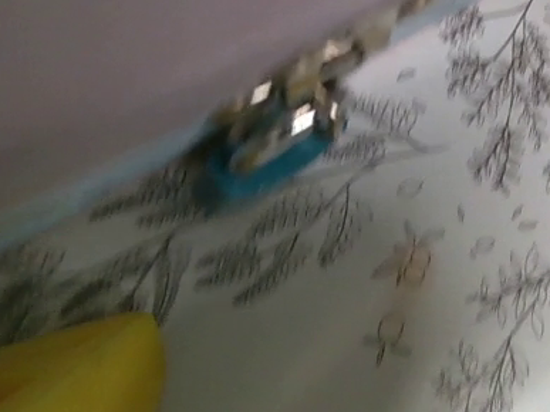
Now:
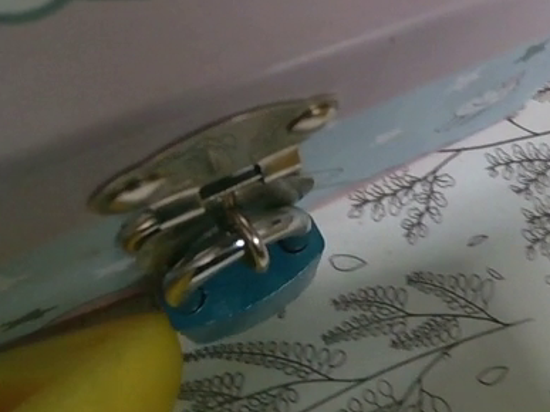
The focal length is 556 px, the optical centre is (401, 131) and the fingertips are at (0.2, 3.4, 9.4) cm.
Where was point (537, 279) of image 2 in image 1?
[455, 115]
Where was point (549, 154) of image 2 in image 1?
[475, 9]
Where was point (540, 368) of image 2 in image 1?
[450, 187]
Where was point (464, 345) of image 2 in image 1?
[386, 162]
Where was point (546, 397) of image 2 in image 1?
[453, 209]
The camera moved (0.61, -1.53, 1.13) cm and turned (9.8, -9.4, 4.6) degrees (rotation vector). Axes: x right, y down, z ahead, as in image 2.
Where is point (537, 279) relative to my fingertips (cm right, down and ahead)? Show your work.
Match in image 1: (455, 115)
Lens distortion: small
With the camera's turn undone = (455, 115) rotated by (-9.8, 9.4, -4.6) degrees = (553, 203)
Shift in y = 203 - 279 = -76 px
Pixels from centre = 203 - 131 = 72 px
Depth = (focal length * move down - pixels from centre * move ahead) / shift = (556 * (-1.53) - 72 * 1.13) / (-76) = (-850.68 - 81.36) / (-76) = -932.04 / (-76) = 12.3 cm
Right of the camera = (x - centre x) * depth / focal length = (537 - 401) * 12.3 / 556 = 3.0 cm
Down from the camera = (y - centre y) * depth / focal length = (279 - 131) * 12.3 / 556 = 3.3 cm
From the fingertips = (right, down, depth) - fingertips = (3.0, 3.3, 12.3) - (0.2, 3.4, 9.4) = (2.8, -0.1, 2.9) cm
Is that point where the fingertips would close? no
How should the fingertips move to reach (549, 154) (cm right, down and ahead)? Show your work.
Match in image 1: (475, 9)
Lens distortion: small
With the camera's turn undone = (475, 9) rotated by (-9.8, 9.4, -4.6) degrees = (561, 94)
Shift in y = 94 - 154 = -60 px
Pixels from centre = 94 - 131 = -37 px
Depth = (focal length * move down - pixels from centre * move ahead) / shift = (556 * (-1.53) - (-37) * 1.13) / (-60) = (-850.68 - (-41.81)) / (-60) = -808.87 / (-60) = 13.5 cm
Right of the camera = (x - centre x) * depth / focal length = (549 - 401) * 13.5 / 556 = 3.6 cm
Down from the camera = (y - centre y) * depth / focal length = (154 - 131) * 13.5 / 556 = 0.6 cm
From the fingertips = (right, down, depth) - fingertips = (3.6, 0.6, 13.5) - (0.2, 3.4, 9.4) = (3.4, -2.8, 4.1) cm
Is that point where the fingertips would close? no
